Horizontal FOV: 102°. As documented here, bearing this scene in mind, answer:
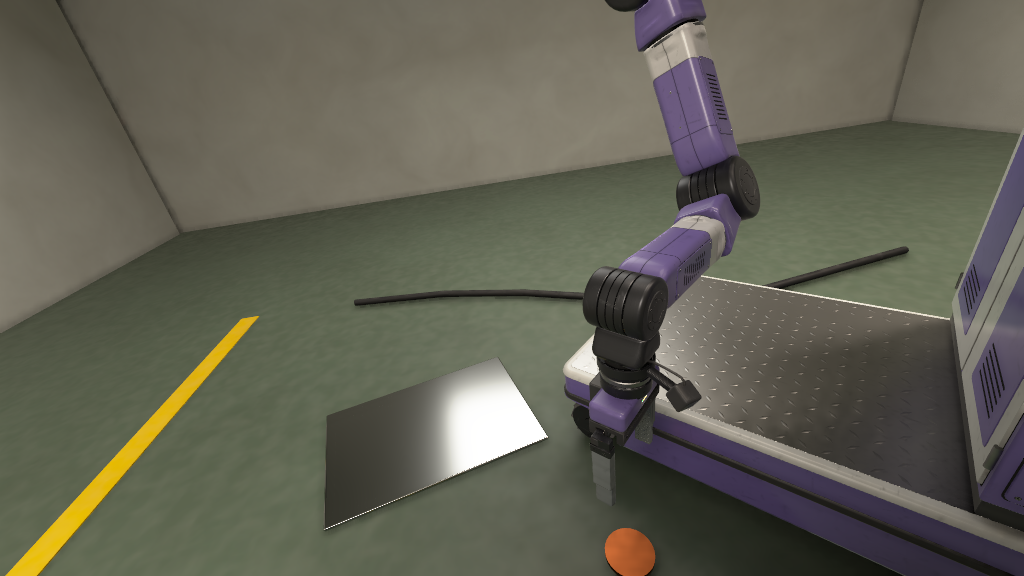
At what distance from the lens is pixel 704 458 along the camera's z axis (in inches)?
27.82

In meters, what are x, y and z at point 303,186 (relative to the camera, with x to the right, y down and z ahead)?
(-1.513, -0.737, 3.022)

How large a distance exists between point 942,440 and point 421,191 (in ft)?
9.833

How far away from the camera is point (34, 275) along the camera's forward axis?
80.30 inches

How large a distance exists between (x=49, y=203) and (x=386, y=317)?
212.5 cm

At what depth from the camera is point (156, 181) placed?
2905mm

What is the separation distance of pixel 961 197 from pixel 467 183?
2.662 meters

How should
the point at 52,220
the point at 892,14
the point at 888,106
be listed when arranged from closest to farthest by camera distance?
the point at 52,220 → the point at 892,14 → the point at 888,106

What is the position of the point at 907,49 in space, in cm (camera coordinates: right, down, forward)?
(288.2, -173.8, 303.4)

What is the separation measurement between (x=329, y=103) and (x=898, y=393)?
315.5 cm

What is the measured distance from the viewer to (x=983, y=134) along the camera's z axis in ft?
8.418

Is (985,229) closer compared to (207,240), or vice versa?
(985,229)

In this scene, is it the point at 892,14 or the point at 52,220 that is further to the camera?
the point at 892,14

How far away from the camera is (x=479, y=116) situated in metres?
2.935

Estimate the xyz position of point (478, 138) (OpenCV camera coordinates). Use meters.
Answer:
(-0.241, -1.077, 3.000)

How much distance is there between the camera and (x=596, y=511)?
0.764 meters

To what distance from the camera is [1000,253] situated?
23.69 inches

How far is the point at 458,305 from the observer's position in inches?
60.09

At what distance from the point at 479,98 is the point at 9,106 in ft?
7.997

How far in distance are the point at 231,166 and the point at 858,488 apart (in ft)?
11.683

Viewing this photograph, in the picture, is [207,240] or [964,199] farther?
[207,240]

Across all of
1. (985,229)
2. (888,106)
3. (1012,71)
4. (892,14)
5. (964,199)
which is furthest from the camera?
(888,106)

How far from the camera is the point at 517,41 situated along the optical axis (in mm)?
2754
